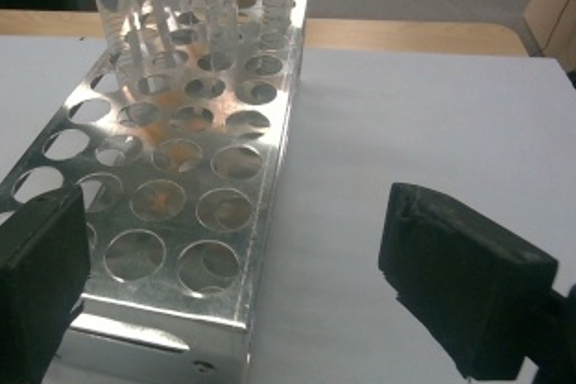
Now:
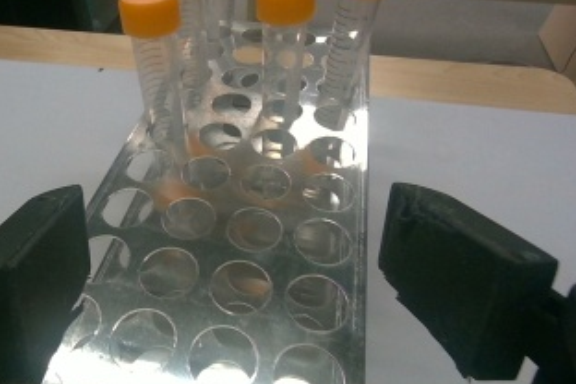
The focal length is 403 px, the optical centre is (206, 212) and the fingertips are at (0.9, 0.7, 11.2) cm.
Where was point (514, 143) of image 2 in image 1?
[452, 80]
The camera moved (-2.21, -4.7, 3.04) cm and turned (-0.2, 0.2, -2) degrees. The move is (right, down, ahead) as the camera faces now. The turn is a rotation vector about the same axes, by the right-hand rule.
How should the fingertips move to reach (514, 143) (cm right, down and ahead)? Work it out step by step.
Match in image 1: (452, 80)
Lens distortion: small
Corrected for the turn = (452, 80) rotated by (0.2, -0.2, 2) degrees = (455, 87)
Shift in x = 455 − 514 = -59 px
Pixels from centre = 455 − 206 = 249 px
Depth = (focal length × move right − pixels from centre × move ahead) / shift = (403 × (-2.21) − 249 × 3.04) / (-59) = (-890.63 − 756.96) / (-59) = -1647.59 / (-59) = 27.9 cm
Right of the camera ≈ 21.5 cm
Down from the camera ≈ -4.9 cm
From the fingertips = (right, down, depth) − fingertips = (21.5, -4.9, 27.9) − (0.9, 0.7, 11.2) = (20.6, -5.6, 16.7) cm
Between the fingers? no
